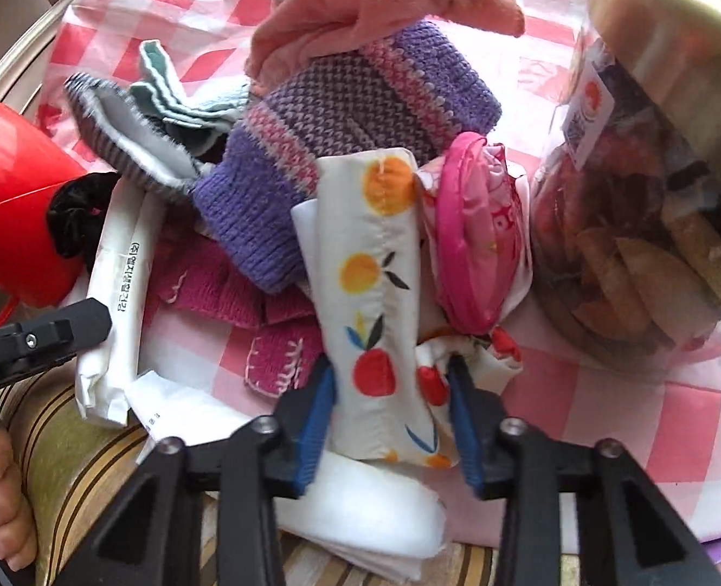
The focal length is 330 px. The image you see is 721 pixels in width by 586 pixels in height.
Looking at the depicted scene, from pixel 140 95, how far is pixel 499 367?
230 mm

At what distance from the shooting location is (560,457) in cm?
6.4

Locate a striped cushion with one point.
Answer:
[88, 454]

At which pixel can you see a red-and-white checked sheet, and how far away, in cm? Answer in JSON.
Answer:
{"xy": [657, 426], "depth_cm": 10.1}

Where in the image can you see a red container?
[7,199]

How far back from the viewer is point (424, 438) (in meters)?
0.109

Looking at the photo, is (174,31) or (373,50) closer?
(373,50)

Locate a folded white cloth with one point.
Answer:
[365, 513]

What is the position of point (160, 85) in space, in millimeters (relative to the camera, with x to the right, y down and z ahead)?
(-124, -121, 145)

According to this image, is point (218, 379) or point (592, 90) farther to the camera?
point (218, 379)

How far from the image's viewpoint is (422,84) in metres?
0.097

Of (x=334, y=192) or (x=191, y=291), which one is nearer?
(x=334, y=192)

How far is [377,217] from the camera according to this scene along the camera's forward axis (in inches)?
3.85

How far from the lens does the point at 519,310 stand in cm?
13.4

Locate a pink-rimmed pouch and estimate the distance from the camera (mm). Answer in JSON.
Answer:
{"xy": [473, 242], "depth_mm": 86}

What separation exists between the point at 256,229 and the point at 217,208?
2.0cm

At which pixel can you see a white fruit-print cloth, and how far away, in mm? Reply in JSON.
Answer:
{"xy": [375, 285], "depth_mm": 103}

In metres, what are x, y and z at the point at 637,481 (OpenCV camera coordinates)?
(0.062, 0.045, 0.047)

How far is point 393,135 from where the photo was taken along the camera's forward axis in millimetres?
106

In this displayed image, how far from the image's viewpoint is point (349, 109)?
0.103 metres

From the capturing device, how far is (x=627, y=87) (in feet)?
0.145

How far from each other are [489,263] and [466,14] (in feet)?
0.241

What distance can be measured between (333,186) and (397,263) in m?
0.031
